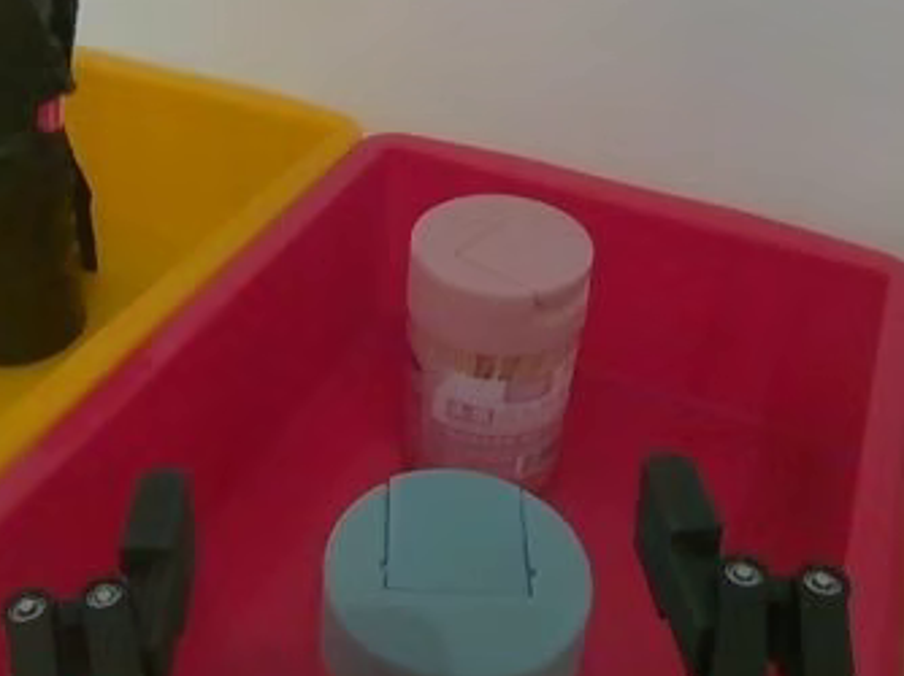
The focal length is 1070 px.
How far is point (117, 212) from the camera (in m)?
0.433
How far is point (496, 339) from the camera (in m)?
0.280
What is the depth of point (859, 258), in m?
0.313
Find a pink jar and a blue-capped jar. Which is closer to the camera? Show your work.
Pink jar: pixel (493, 336), depth ≈ 28.0 cm
Blue-capped jar: pixel (453, 582), depth ≈ 19.3 cm
Comparison: 19.3 < 28.0
Closer: blue-capped jar
